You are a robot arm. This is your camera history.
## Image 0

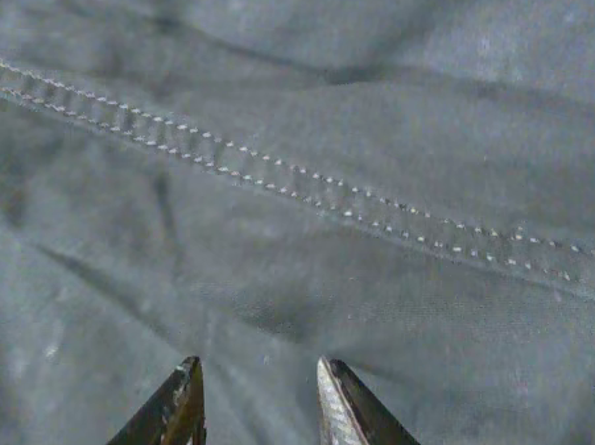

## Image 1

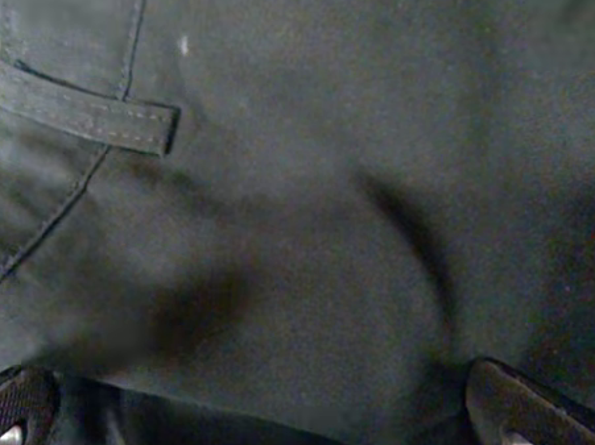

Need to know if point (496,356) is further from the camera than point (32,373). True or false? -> True
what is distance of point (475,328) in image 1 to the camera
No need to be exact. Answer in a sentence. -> Point (475,328) in image 1 sits about 4 inches away.
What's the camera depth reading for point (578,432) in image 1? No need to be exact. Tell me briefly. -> About 3 inches.
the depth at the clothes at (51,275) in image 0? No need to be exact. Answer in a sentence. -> I'd estimate 6 inches.
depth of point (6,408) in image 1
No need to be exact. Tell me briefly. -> Somewhere near 3 inches.
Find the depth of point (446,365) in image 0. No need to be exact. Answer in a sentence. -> That's 5 inches.
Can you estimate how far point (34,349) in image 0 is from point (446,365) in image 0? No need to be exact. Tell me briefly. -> 6 inches or so.
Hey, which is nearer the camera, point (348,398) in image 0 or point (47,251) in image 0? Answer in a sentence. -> Pretty sure it's point (348,398) in image 0.
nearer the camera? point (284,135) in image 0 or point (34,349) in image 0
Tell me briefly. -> Should be point (284,135) in image 0.
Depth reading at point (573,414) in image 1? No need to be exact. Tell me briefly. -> Roughly 3 inches from the viewpoint.
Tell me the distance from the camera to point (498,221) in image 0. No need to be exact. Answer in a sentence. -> It's roughly 5 inches from the lens.
